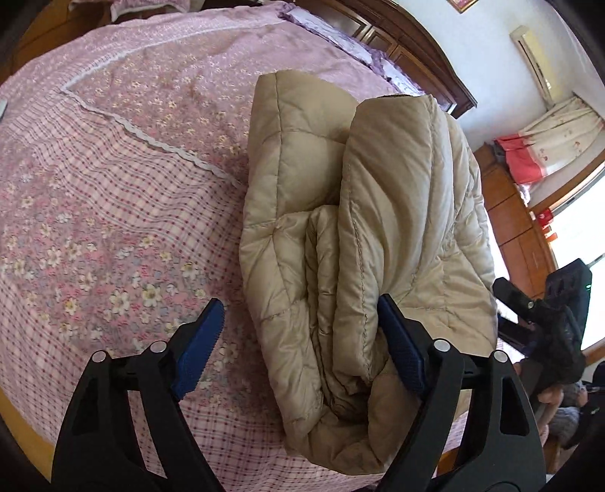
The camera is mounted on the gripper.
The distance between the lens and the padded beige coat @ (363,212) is 0.103m.
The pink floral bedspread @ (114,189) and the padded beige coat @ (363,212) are 0.153m apart.
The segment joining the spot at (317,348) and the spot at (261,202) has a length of 0.077m.
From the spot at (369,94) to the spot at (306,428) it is 0.776m.
